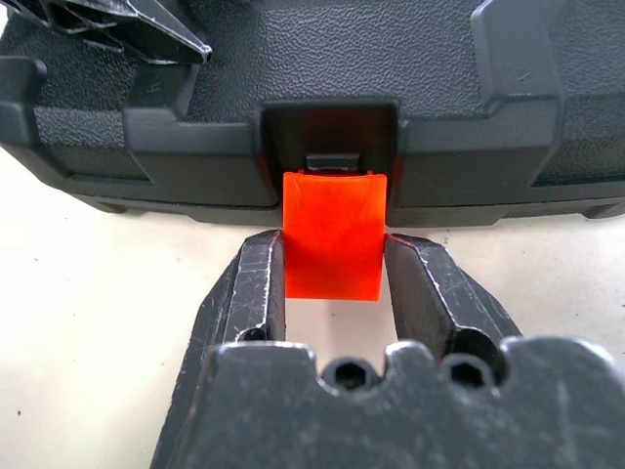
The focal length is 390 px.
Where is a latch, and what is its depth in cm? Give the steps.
Position in the image: (331, 234)
Endpoints: (332, 299), (335, 175)
Size in pixels = √((335 − 332)² + (299 − 175)²) = 124 px
Actual size ≈ 3.4 cm
Depth = focal length × actual size / size in pixels = 390 × 3.4 / 124 = 10.7 cm
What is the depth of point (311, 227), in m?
0.10
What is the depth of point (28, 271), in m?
0.16
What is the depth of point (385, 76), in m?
0.10
